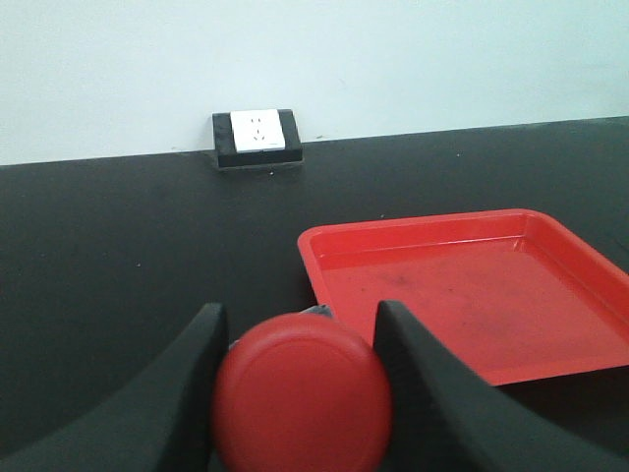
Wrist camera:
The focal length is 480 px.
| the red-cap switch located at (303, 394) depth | 8.8 centimetres. |
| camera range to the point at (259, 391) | 7.9 centimetres. |
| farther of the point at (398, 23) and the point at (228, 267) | The point at (398, 23). |
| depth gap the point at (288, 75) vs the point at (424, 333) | 78.0 centimetres. |
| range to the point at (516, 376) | 39.8 centimetres. |
